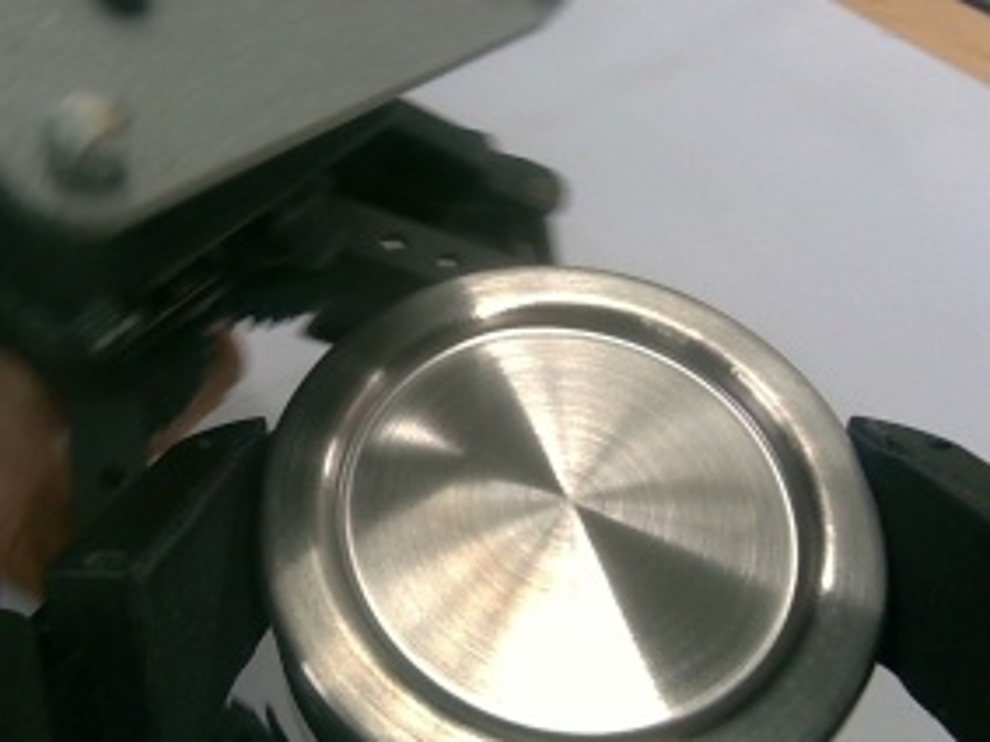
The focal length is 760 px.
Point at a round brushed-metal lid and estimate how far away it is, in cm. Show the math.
Position in the image: (575, 551)
Opposite edges: (267, 553), (879, 553)
Apparent size = 879 - 267 = 612 px
Real size ≈ 6.3 cm
Depth = focal length · real size / apparent size = 760 · 6.3 / 612 = 7.8 cm
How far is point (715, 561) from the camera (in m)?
0.078
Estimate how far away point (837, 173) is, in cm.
34.5
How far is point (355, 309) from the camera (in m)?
0.127
